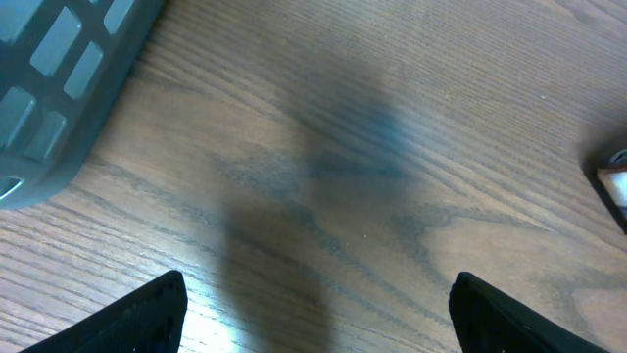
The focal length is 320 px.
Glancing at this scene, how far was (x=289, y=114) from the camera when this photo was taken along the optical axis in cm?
20.3

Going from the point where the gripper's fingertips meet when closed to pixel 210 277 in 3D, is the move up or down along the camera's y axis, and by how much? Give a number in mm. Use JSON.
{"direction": "down", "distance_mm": 22}

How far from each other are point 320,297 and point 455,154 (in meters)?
0.130

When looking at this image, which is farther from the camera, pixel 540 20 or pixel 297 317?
pixel 540 20

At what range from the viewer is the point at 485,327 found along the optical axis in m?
0.077

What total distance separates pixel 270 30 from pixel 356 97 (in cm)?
7.3

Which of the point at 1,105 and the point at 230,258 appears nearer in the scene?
the point at 1,105

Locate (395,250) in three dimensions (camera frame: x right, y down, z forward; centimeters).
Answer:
(4.9, 4.5, 19.6)

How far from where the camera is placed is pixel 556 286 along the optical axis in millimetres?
209

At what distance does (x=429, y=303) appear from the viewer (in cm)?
19.3

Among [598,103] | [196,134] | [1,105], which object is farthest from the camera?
[598,103]

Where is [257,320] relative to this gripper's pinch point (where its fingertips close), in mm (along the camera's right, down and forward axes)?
(-31, 45, 81)

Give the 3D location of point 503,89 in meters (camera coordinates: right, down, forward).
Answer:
(0.139, -0.065, 0.233)

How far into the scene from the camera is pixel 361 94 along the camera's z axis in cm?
21.4

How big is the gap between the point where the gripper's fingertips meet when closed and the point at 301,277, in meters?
0.092

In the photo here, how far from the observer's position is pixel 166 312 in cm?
8.8

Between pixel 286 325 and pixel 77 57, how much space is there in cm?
16.6

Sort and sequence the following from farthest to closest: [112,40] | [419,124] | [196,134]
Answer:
[419,124] > [196,134] > [112,40]

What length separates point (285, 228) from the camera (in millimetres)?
188

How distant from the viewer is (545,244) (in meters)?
0.214

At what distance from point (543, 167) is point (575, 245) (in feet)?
0.189

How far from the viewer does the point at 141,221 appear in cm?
17.7

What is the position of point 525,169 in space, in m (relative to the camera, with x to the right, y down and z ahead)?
(0.149, -0.006, 0.223)

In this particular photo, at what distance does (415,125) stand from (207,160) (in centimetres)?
13.8

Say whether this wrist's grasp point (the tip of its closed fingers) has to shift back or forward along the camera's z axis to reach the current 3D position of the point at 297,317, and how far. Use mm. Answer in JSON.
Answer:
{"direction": "forward", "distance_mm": 84}

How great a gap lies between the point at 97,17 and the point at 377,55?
16.4 cm

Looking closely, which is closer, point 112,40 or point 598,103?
point 112,40
